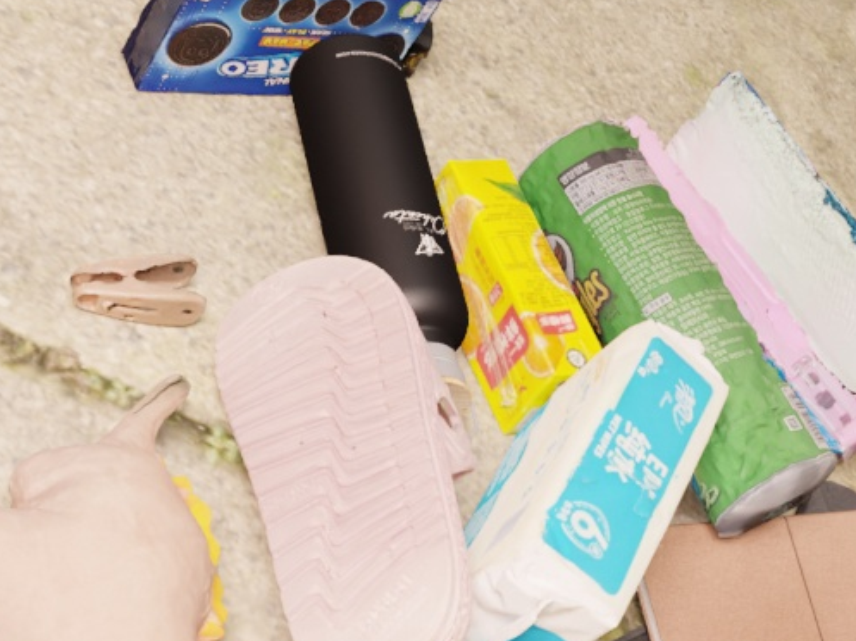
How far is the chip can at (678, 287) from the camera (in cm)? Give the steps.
Opposite edges: (557, 138), (789, 506)
Real size across the view ≈ 22.4 cm
Size in pixels = sqrt((789 - 557)^2 + (506 - 138)^2) = 435 px
Focal length ≈ 1580 px
Distance = focal length * real size / size in pixels = 1580 * 22.4 / 435 = 81.4 cm
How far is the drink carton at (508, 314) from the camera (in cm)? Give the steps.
Opposite edges: (441, 170), (552, 394)
Real size across the view ≈ 12.9 cm
Size in pixels = sqrt((552 - 441)^2 + (394 - 170)^2) = 250 px
Distance = focal length * real size / size in pixels = 1580 * 12.9 / 250 = 81.5 cm
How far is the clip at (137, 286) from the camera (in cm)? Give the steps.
Opposite edges: (73, 298), (204, 298)
Real size across the view ≈ 6.0 cm
Size in pixels = 204 - 73 = 131 px
Distance = focal length * real size / size in pixels = 1580 * 6.0 / 131 = 72.4 cm
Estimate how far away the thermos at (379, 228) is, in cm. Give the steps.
Opposite edges: (363, 34), (460, 419)
Real size across the view ≈ 19.7 cm
Size in pixels = sqrt((460 - 363)^2 + (419 - 34)^2) = 397 px
Distance = focal length * real size / size in pixels = 1580 * 19.7 / 397 = 78.4 cm
